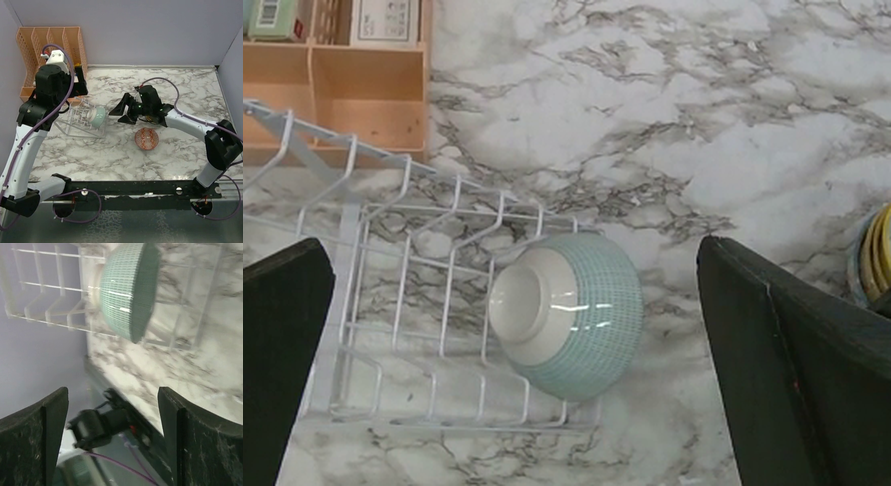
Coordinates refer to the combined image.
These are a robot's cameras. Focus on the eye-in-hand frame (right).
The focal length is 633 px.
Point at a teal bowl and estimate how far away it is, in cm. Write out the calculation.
Location: (572, 315)
Edges: (512, 365), (632, 262)
Size in the image = √((632 - 512)² + (365 - 262)²) = 158 px
True size ≈ 9.8 cm
Depth = focal length × true size / size in the image = 633 × 9.8 / 158 = 39.3 cm
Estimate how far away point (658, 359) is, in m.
0.505
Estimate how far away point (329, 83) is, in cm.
50.5
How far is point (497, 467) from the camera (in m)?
0.463
